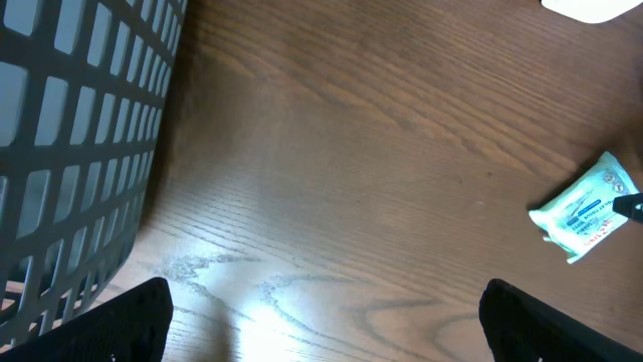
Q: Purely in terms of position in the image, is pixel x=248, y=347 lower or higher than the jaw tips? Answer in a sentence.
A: In the image, pixel x=248, y=347 appears lower than the jaw tips.
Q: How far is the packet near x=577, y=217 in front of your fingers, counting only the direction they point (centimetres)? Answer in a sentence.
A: For the fingertips to be even with the packet near x=577, y=217, the arm must advance 26 cm.
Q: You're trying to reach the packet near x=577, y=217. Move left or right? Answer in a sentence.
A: With the gripper as reference, the packet near x=577, y=217 sits to the right.
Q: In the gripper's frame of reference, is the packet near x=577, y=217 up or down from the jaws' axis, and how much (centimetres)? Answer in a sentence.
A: The gripper's vertical error to the packet near x=577, y=217, expressed in its own frame, is 14 cm down.
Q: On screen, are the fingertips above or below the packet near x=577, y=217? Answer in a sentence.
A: The fingertips appear below the packet near x=577, y=217 in the shot.
